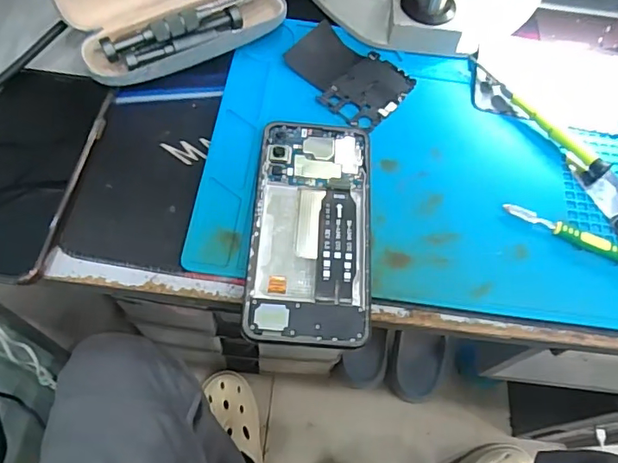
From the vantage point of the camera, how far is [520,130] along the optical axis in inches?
15.10

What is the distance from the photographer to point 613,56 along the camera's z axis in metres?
0.42

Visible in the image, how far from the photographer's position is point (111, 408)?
0.47 meters

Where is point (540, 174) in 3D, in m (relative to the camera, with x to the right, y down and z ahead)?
(0.168, -0.042, 0.369)

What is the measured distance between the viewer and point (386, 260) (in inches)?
13.04

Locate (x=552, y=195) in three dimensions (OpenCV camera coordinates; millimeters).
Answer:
(174, -26, 362)

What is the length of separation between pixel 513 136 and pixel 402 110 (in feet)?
0.28

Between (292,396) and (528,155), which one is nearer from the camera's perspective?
(528,155)

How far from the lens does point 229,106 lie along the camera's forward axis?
1.236 ft

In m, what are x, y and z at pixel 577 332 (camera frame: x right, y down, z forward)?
(0.171, 0.065, 0.324)

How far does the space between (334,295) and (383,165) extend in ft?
0.35

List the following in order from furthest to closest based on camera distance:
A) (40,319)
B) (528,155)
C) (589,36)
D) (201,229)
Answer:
(40,319) → (589,36) → (528,155) → (201,229)

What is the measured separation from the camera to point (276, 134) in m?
0.36

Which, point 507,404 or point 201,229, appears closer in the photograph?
point 201,229

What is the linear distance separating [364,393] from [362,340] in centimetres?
71.0

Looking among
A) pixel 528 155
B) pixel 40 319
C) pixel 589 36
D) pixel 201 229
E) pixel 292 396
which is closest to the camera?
pixel 201 229

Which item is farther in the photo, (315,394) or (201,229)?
(315,394)

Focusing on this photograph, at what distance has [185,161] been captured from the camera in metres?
0.36

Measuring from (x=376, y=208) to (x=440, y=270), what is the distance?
0.06m

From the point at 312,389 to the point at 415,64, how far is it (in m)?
0.72

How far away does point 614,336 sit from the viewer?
0.33 m

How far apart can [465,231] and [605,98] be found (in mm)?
176

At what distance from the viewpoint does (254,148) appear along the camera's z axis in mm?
362
